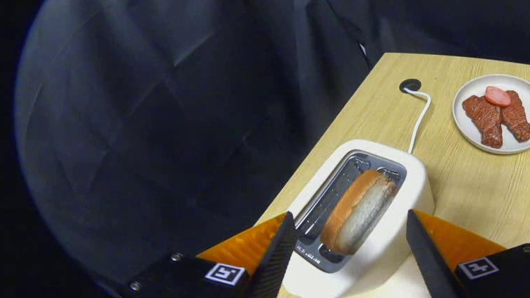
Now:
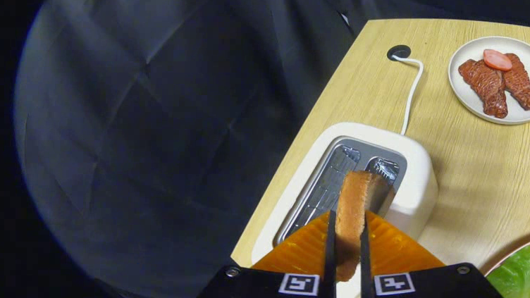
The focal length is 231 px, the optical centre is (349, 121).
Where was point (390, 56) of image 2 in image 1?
[402, 88]
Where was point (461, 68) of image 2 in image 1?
[464, 103]
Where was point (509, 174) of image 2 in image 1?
[499, 197]
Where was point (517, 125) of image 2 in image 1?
[510, 155]
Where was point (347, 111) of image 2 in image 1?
[358, 135]
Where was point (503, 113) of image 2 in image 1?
[498, 144]
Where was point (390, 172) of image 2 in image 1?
[393, 180]
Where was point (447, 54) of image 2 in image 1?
[454, 89]
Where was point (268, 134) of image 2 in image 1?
[278, 150]
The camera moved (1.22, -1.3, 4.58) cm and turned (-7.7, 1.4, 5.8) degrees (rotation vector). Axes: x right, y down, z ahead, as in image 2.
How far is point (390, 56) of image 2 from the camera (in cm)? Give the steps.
Same point in image 1: (402, 88)
Lens distortion: too large to triangulate
Depth: about 49.7 cm
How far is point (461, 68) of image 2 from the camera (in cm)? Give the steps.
Same point in image 1: (464, 103)
Lens distortion: too large to triangulate
Depth: about 37.8 cm
